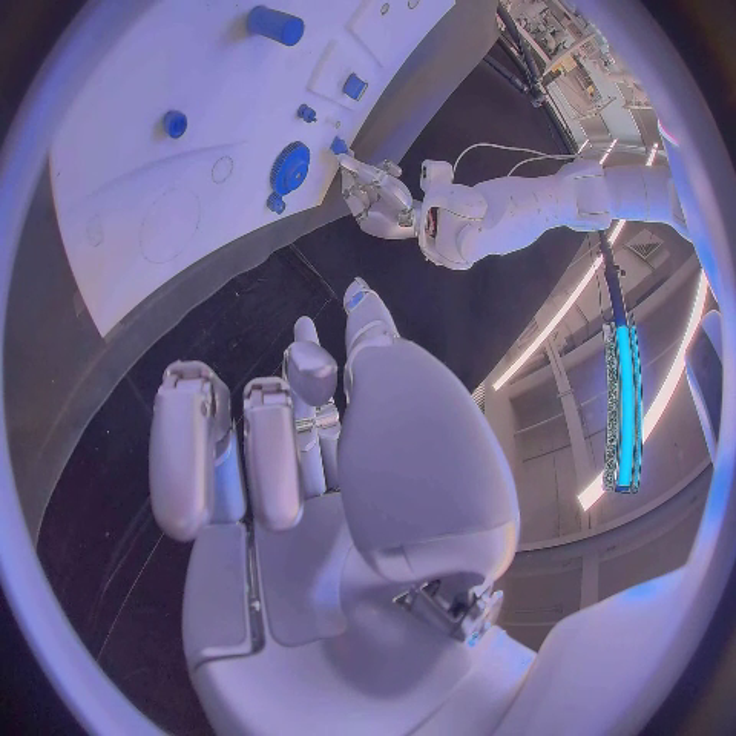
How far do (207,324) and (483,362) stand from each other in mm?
1567

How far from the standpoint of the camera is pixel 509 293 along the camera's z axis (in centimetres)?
100.2

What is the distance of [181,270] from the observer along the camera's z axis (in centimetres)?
17.6

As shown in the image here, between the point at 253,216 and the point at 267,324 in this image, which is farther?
the point at 267,324

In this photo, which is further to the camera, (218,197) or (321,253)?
(321,253)

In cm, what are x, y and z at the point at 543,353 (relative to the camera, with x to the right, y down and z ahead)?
(247.7, -15.7, 217.8)

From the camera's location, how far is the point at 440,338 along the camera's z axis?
1200 mm

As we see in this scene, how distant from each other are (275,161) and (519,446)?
3.212 m

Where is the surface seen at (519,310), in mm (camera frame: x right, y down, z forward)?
(965, -282, 1038)

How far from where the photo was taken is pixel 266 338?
2.909 ft

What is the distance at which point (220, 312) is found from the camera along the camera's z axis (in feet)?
2.561

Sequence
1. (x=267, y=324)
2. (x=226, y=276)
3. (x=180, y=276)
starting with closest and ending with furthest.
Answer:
(x=180, y=276)
(x=226, y=276)
(x=267, y=324)

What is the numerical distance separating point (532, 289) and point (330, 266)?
3.942 feet

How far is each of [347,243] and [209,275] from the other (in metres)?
0.871

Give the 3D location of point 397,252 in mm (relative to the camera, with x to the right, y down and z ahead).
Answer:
(187, -476, 995)

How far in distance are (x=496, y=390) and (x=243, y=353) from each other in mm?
2542

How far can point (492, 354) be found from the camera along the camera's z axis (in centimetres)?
120.8

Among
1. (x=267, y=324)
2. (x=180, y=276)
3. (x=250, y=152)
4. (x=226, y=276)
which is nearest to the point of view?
(x=250, y=152)

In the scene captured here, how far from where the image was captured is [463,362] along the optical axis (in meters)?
1.263

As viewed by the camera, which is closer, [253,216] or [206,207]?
[206,207]

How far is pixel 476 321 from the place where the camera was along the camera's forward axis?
3.672 ft

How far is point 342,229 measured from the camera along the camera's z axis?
0.968 m

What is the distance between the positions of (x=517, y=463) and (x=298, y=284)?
2964 millimetres
